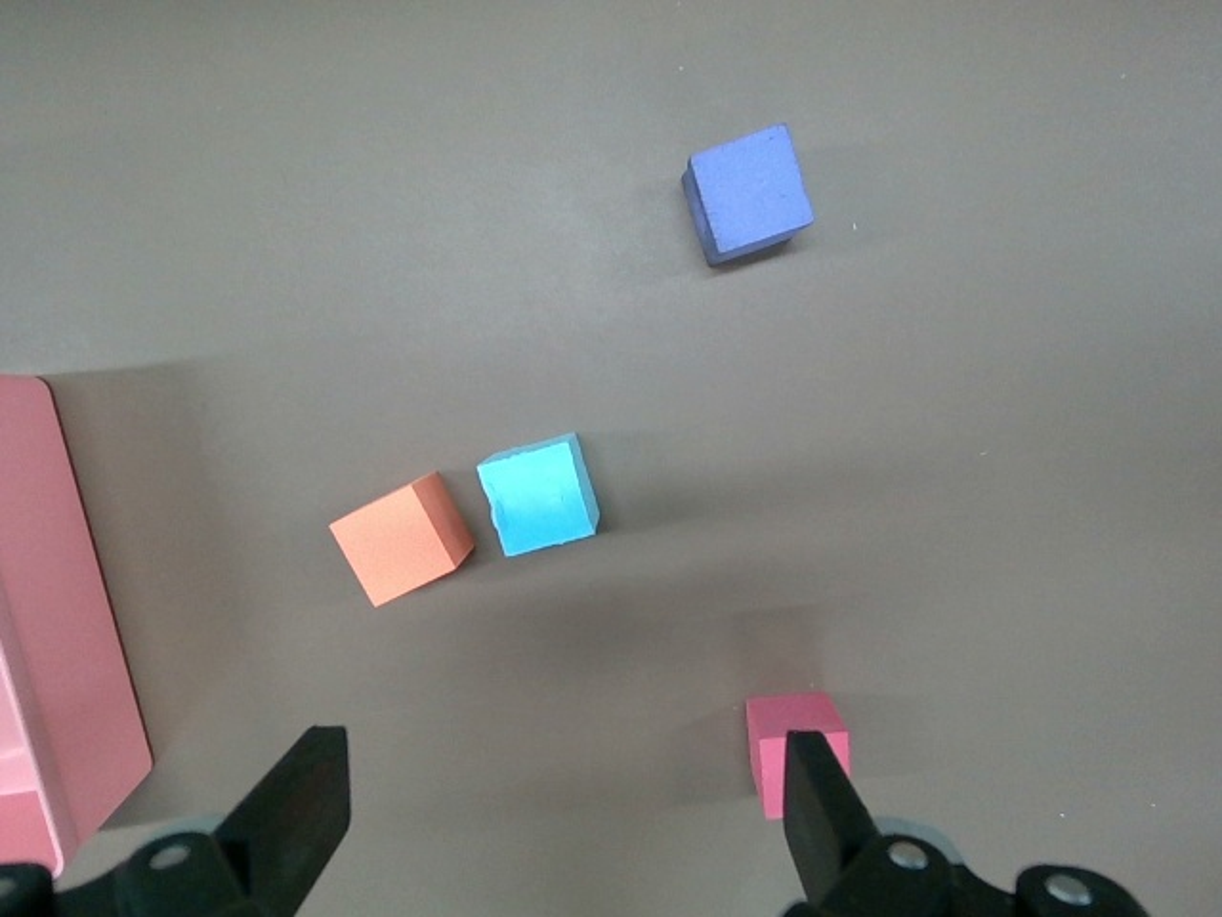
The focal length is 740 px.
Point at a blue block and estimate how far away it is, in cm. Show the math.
Location: (745, 190)
Edge pixels: (729, 142), (764, 247)
Apparent size = sqrt((764 - 729)**2 + (247 - 142)**2) = 111 px
Actual size ~ 6.2 cm
Depth = focal length * actual size / apparent size = 740 * 6.2 / 111 = 41.3 cm
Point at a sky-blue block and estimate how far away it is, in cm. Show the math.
Location: (537, 486)
Edge pixels: (525, 445), (553, 544)
Apparent size = sqrt((553 - 525)**2 + (544 - 445)**2) = 103 px
Actual size ~ 6.3 cm
Depth = focal length * actual size / apparent size = 740 * 6.3 / 103 = 45.3 cm
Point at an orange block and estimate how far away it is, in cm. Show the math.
Location: (401, 543)
Edge pixels: (383, 497), (425, 581)
Apparent size = sqrt((425 - 383)**2 + (581 - 497)**2) = 94 px
Actual size ~ 5.8 cm
Depth = focal length * actual size / apparent size = 740 * 5.8 / 94 = 45.7 cm
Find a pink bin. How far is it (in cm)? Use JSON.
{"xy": [73, 744], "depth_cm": 46.6}
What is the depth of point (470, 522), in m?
0.52
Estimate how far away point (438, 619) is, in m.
0.53
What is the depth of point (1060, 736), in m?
0.54
